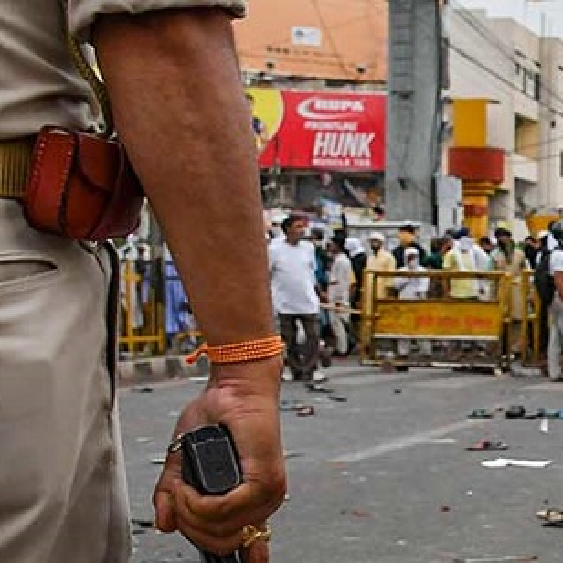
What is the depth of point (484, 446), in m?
11.375
